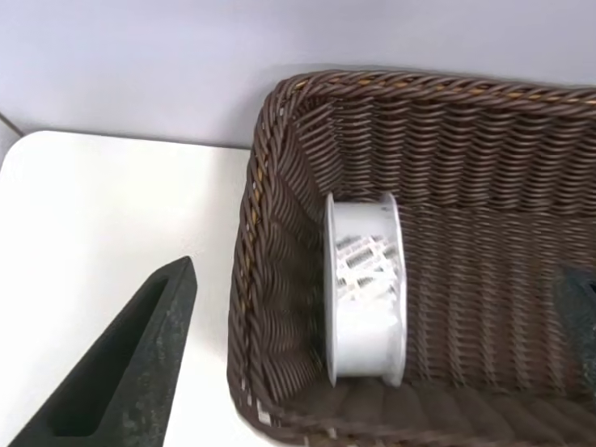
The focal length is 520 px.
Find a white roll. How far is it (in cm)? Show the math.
Position in the image: (363, 291)
Edges: (365, 202), (365, 376)
Size in pixels = 376 - 202 = 174 px
Physical size ~ 8.9 cm
Depth = focal length * physical size / size in pixels = 520 * 8.9 / 174 = 26.6 cm
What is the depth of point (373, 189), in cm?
36.7
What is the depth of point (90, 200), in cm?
39.3
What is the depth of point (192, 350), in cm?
36.1
